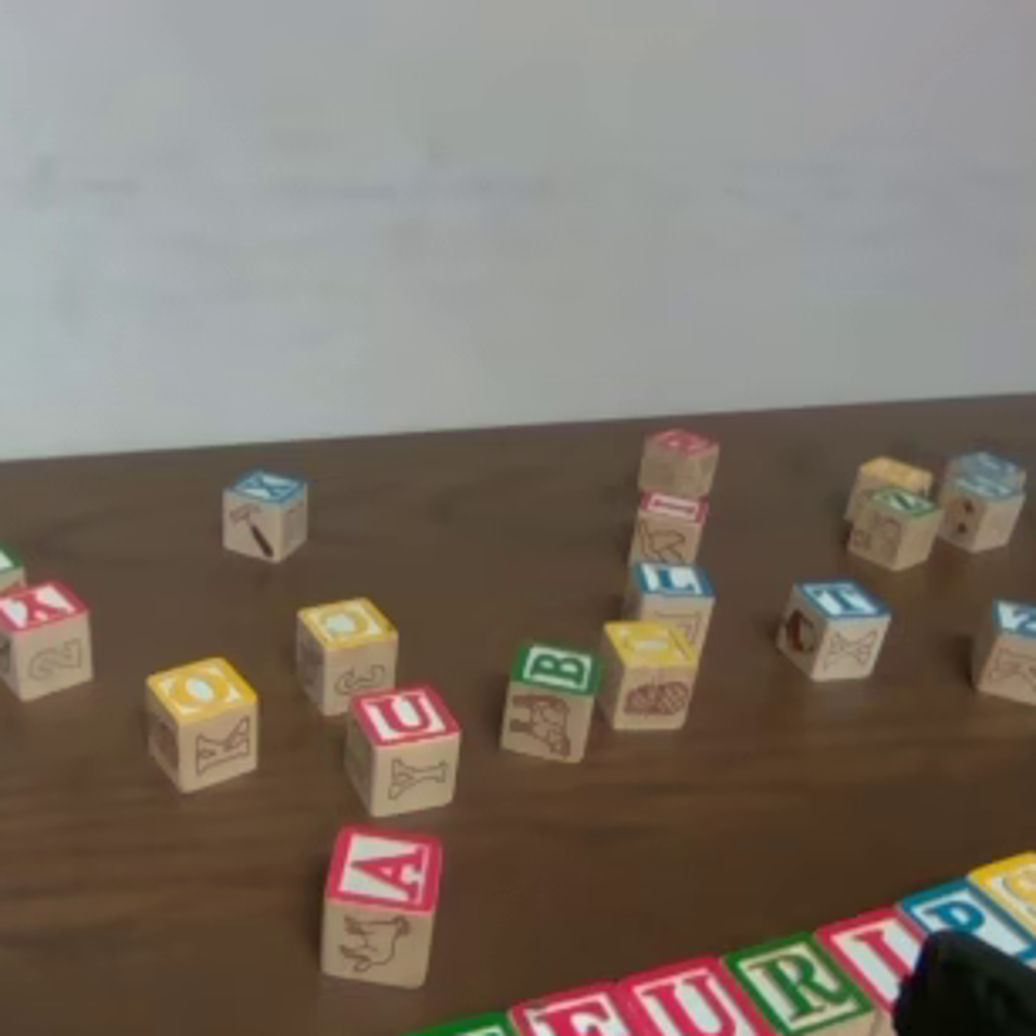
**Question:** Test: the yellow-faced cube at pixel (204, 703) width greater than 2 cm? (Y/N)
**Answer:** Y

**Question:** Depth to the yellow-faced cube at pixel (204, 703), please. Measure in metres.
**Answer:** I'd estimate 0.365 m.

